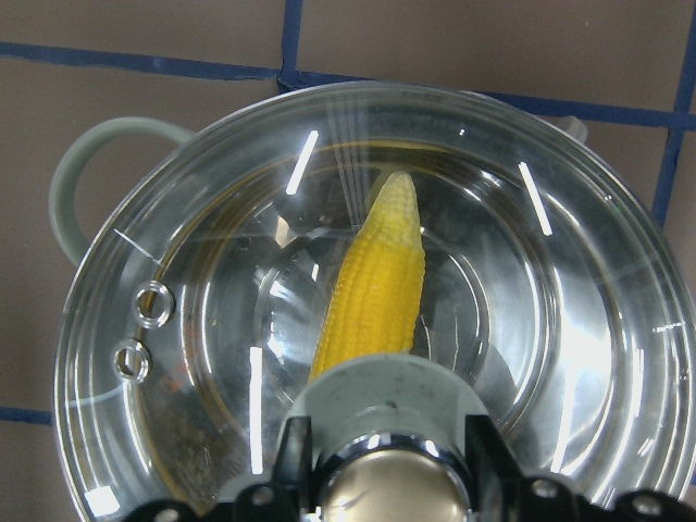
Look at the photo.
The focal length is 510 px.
Input: To point the jaws dead-on at the corn at <375, 298>, how much should they move horizontally and vertically in the gripper frame?
Output: left: 0 mm; up: 32 mm
Input: How far ahead of the fingertips is the lid at <555, 303>, measured along the gripper's pointing direction?
Output: 98 mm
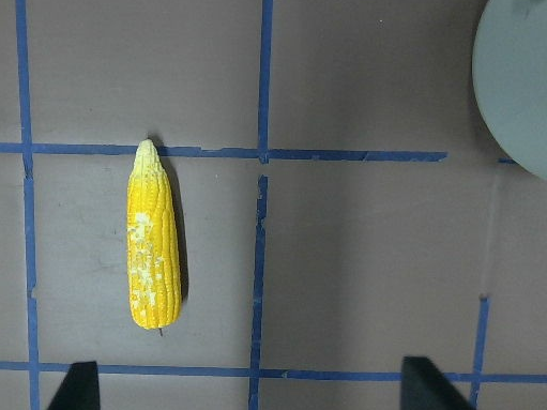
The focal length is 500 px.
Input: How far ahead of the fingertips is the corn at <151, 221>, measured along the gripper's pointing direction?
Output: 311 mm
